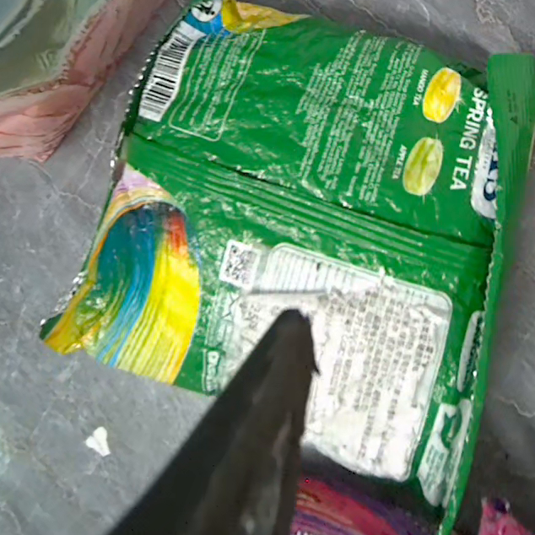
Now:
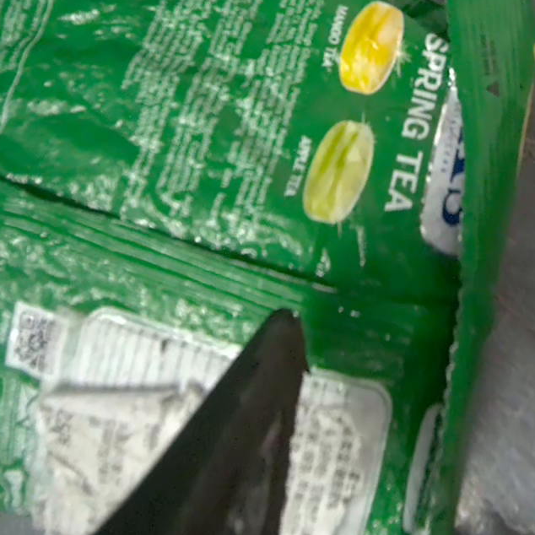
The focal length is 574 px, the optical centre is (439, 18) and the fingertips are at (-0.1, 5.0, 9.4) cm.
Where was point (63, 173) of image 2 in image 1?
[259, 163]
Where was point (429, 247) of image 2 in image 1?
[476, 212]
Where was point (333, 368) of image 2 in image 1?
[419, 282]
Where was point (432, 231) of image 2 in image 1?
[477, 203]
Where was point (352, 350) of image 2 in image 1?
[430, 271]
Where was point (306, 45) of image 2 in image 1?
[404, 92]
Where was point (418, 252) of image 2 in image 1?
[469, 215]
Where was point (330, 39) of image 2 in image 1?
[418, 89]
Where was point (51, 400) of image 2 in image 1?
[249, 298]
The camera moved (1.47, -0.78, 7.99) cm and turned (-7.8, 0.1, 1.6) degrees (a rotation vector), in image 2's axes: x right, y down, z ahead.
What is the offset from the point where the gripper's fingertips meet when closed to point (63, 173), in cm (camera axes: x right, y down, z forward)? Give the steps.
In image 1: (259, 163)
Lens distortion: small
Corrected for the turn = (259, 163) rotated by (7.8, -0.1, -1.6) degrees = (265, 87)
Disparity in x = 265 - 63 = 202 px
Pixels from centre = 265 - 439 = -174 px
Depth = (focal length × move right - pixels from centre × move ahead) / disparity = (574 × 1.47 - (-174) × 7.99) / 202 = (843.78 - (-1390.26)) / 202 = 2234.04 / 202 = 11.1 cm
Right of the camera ≈ -7.3 cm
Down from the camera ≈ 2.8 cm
From the fingertips = (right, down, depth) - fingertips = (-7.3, 2.8, 11.1) - (-0.1, 5.0, 9.4) = (-7.2, -2.2, 1.7) cm
Between the fingers? no
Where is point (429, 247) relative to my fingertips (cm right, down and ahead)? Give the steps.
In image 1: (476, 212)
Lens distortion: small
Corrected for the turn = (476, 212) rotated by (7.8, -0.1, -1.6) degrees = (478, 127)
Disparity in y = 127 - 247 = -120 px
Pixels from centre = 127 - 18 = 109 px
Depth = (focal length × move down - pixels from centre × move ahead) / disparity = (574 × (-0.78) - 109 × 7.99) / (-120) = (-447.72 - 870.91) / (-120) = -1318.63 / (-120) = 11.0 cm
Right of the camera ≈ -0.2 cm
Down from the camera ≈ 4.1 cm
From the fingertips = (right, down, depth) - fingertips = (-0.2, 4.1, 11.0) - (-0.1, 5.0, 9.4) = (-0.1, -0.9, 1.6) cm
Between the fingers? no
